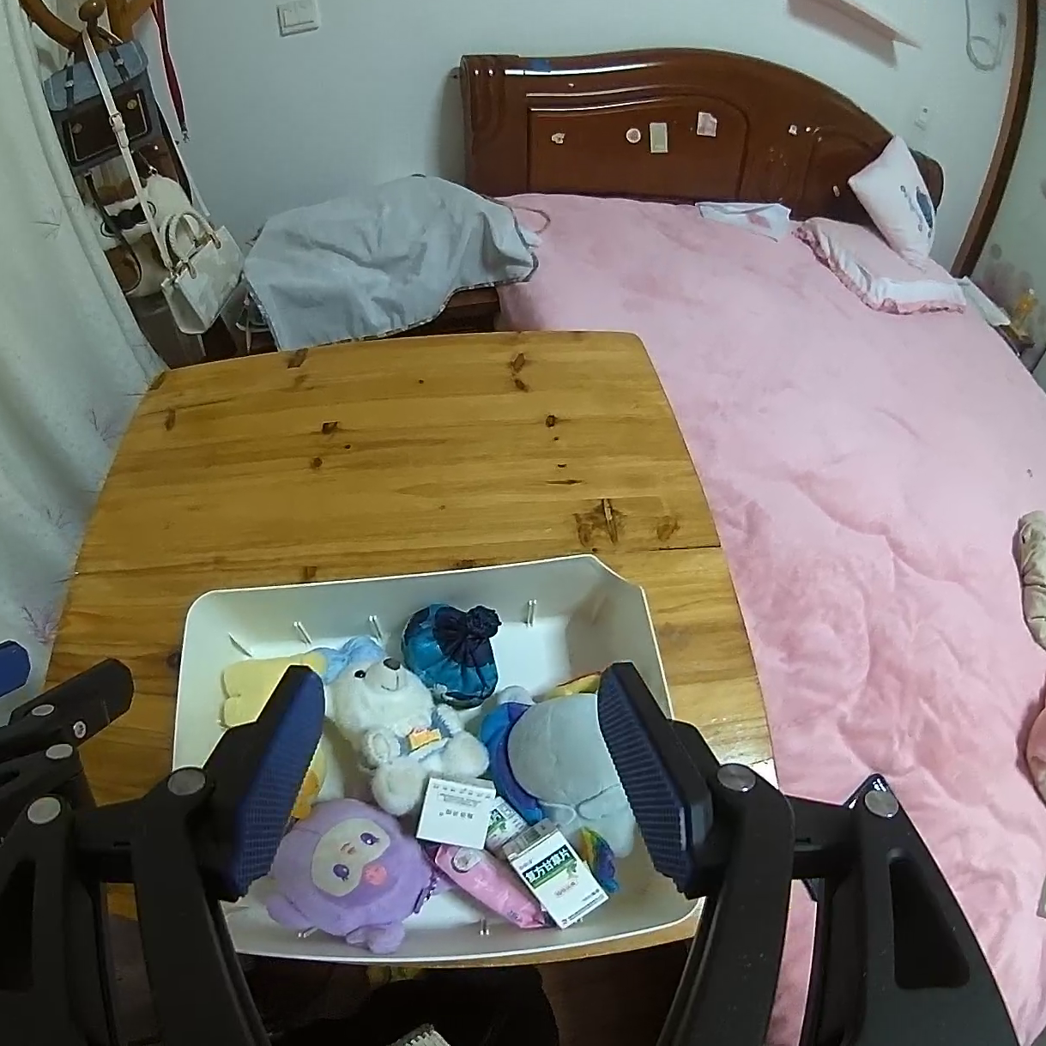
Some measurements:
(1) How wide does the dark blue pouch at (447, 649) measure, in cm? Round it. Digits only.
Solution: 6
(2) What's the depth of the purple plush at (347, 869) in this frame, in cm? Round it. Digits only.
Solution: 26
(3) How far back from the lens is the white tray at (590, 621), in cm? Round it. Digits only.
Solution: 40
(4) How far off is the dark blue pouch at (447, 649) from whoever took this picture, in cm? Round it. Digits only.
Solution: 35
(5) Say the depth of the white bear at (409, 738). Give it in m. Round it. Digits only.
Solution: 0.31
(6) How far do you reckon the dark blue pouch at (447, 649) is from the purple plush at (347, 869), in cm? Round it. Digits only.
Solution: 16
